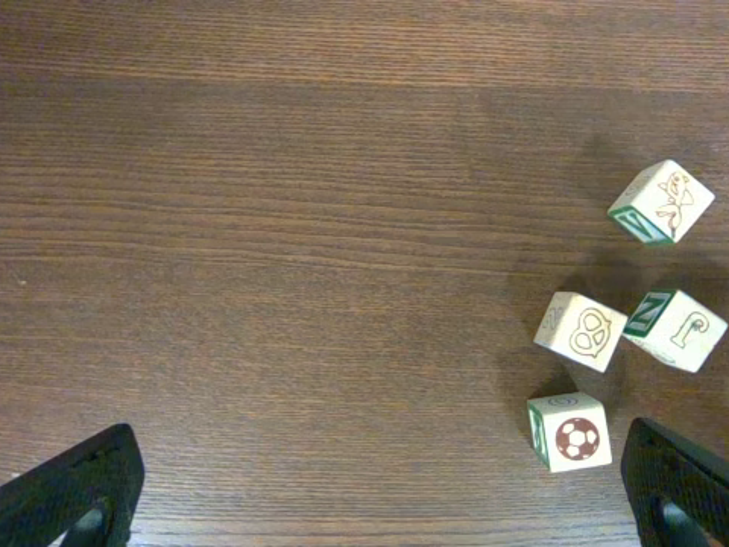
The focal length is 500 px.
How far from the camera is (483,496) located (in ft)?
0.877

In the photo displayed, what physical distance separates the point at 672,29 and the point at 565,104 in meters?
0.074

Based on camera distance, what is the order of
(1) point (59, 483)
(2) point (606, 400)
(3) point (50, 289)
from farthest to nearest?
(3) point (50, 289) → (2) point (606, 400) → (1) point (59, 483)

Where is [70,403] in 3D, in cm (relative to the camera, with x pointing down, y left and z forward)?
(7.3, 16.6, 28.3)

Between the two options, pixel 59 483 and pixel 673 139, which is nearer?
pixel 59 483

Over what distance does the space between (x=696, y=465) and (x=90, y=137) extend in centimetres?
31.8

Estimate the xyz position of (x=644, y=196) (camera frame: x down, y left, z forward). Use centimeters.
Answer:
(-3.8, -13.8, 23.6)

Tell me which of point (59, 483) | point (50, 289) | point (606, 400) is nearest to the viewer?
point (59, 483)

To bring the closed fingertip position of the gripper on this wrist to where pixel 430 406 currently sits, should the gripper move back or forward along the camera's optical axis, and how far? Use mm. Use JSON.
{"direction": "forward", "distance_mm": 176}

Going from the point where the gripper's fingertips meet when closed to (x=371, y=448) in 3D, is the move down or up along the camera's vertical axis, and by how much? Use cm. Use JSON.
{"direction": "down", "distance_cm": 6.3}

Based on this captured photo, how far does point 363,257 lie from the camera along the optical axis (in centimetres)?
27.6

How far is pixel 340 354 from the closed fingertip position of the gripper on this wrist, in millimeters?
181

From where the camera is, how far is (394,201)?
0.276 m

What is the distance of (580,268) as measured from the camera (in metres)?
0.268

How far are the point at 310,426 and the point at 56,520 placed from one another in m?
0.207

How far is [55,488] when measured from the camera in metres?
0.073

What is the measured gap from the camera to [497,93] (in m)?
0.274

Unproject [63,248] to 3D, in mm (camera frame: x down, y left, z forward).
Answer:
(-14, 172, 287)

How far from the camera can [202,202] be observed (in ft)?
0.927

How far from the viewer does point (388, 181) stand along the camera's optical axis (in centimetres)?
27.6

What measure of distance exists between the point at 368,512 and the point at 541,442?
10.2 centimetres

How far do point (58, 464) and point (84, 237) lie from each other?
243 mm

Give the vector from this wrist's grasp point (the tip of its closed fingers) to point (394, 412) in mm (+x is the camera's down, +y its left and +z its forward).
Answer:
(43, -13, 177)

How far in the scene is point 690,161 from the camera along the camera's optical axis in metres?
0.266

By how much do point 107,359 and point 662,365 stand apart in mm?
310
